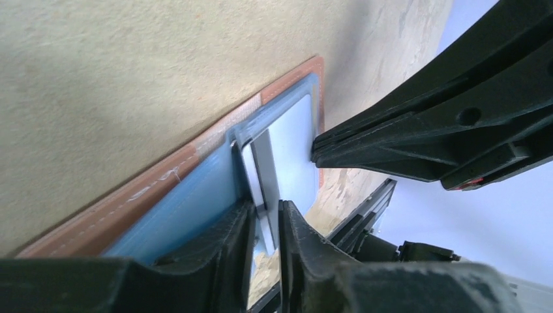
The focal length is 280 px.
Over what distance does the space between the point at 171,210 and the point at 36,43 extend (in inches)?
2.53

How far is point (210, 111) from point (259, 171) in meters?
0.040

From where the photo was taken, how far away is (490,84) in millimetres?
119

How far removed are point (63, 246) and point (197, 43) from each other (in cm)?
7.5

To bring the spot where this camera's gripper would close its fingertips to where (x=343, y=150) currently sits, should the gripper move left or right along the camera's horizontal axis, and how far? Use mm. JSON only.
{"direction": "right", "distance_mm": 43}

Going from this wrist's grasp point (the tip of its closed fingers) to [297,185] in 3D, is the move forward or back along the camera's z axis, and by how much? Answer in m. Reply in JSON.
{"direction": "forward", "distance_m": 0.026}

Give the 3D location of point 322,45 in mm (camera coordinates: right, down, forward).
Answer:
(25, -67, 168)

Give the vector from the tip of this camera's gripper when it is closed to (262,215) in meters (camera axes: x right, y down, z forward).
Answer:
(-0.002, 0.007, 0.003)

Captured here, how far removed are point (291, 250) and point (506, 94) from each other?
0.110 m

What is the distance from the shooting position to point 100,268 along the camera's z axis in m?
0.032

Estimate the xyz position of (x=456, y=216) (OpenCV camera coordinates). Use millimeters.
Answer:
(411, 138, 652)

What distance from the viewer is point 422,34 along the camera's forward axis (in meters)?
0.405

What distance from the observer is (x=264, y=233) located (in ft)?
0.523

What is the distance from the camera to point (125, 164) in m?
0.088

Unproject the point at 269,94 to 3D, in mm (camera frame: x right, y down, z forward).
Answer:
(-5, -31, 138)

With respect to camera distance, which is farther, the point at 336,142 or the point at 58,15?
the point at 336,142

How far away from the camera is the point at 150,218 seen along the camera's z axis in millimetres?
98

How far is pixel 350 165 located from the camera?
0.174m

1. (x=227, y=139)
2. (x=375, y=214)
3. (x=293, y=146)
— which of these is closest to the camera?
(x=227, y=139)

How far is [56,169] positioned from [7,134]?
1.4 centimetres

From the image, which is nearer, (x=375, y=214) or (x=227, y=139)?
(x=227, y=139)

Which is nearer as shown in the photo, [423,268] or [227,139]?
[423,268]

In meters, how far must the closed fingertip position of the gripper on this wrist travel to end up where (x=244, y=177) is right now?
0.020

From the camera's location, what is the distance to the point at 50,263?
32 millimetres

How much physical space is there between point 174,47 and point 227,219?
0.063m

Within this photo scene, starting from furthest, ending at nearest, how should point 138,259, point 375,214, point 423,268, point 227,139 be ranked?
point 375,214
point 227,139
point 138,259
point 423,268

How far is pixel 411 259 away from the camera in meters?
0.429
